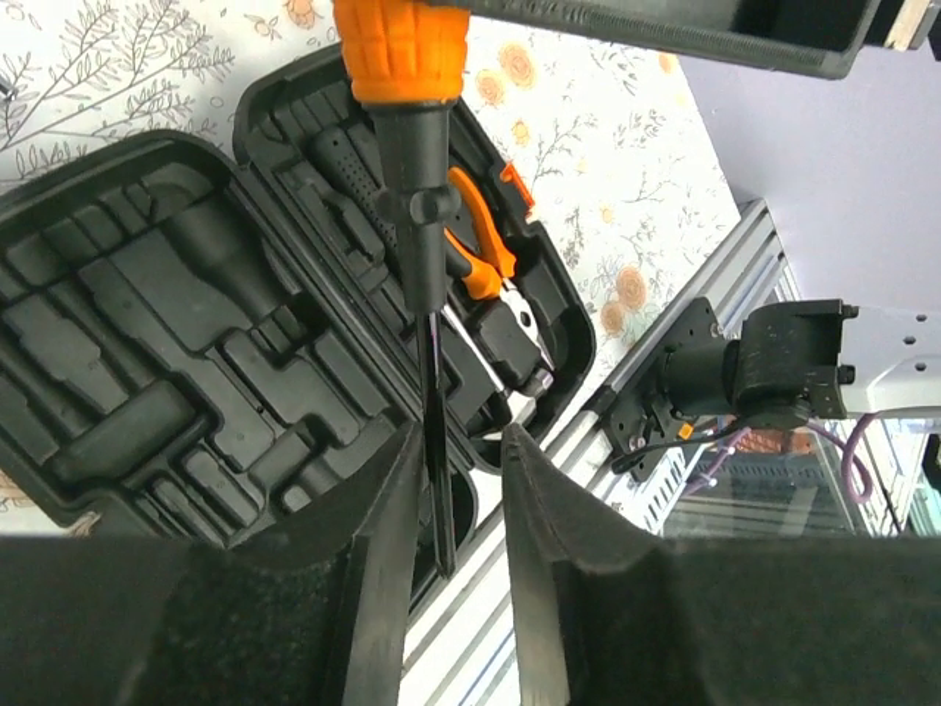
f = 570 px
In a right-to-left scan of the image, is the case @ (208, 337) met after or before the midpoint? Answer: after
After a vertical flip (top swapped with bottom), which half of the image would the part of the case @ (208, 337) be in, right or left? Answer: left
